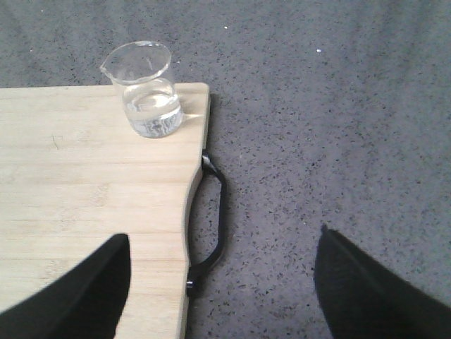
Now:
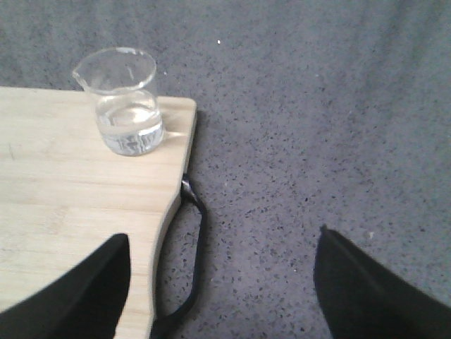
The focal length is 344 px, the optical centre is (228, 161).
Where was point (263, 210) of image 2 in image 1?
[274, 176]
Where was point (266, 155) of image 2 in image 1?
[275, 128]
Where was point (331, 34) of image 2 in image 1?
[332, 9]
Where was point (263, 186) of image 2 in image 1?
[274, 156]
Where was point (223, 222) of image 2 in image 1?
[240, 189]
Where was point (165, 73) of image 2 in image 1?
[178, 62]
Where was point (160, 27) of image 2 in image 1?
[170, 18]
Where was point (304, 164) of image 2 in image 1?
[310, 134]
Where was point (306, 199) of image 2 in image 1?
[312, 164]
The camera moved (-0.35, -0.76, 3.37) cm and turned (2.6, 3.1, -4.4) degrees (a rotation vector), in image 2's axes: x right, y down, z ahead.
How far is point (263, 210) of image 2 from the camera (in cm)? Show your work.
Match in image 1: (274, 176)
Lens distortion: small
With the camera's turn undone = (274, 176) rotated by (-2.6, -3.1, 4.4) degrees = (253, 194)
Shift in y = 194 − 210 = -16 px
Pixels from centre = 194 − 161 = 33 px
Depth = (focal length × move down − pixels from centre × move ahead) / shift = (344 × (-0.76) − 33 × 3.37) / (-16) = (-261.44 − 111.21) / (-16) = -372.65 / (-16) = 23.3 cm
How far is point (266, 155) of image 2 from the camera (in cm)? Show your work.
Match in image 1: (275, 128)
Lens distortion: small
With the camera's turn undone = (275, 128) rotated by (-2.6, -3.1, 4.4) degrees = (258, 147)
Shift in x = 258 − 266 = -8 px, too small to triangulate
Depth ≈ 27.6 cm
